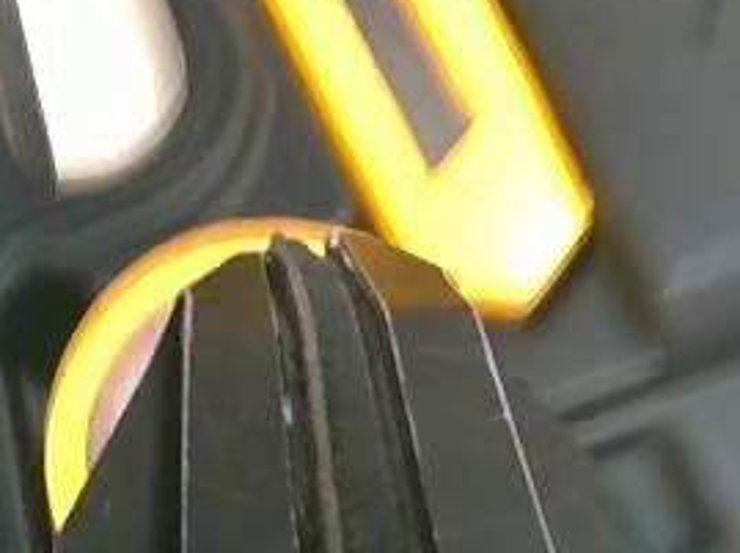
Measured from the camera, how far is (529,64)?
0.14m

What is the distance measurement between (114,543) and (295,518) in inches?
0.41

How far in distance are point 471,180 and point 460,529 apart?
74mm

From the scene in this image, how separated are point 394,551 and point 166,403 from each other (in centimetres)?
1.7

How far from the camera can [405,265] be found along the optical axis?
0.280ft

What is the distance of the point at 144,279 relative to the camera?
118 mm

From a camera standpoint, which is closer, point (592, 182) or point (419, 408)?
point (419, 408)

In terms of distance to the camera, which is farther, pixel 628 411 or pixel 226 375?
pixel 628 411

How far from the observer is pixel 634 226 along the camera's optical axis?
0.430 feet

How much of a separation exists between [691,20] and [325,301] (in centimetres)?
8.2

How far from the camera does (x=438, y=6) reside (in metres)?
0.14

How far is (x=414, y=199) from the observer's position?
5.19 inches

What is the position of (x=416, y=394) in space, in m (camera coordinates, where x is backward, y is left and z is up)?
(-0.071, -0.003, -0.007)

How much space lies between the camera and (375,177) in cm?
13.3

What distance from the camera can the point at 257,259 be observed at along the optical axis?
0.279 feet

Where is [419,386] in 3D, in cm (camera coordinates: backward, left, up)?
(-7.1, -0.3, -0.7)

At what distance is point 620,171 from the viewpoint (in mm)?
133

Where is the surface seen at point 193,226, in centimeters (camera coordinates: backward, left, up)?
(-13.2, 2.2, 0.6)

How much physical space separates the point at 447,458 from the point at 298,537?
0.01 m

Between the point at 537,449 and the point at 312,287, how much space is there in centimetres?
2.0

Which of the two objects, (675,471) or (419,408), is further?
(675,471)
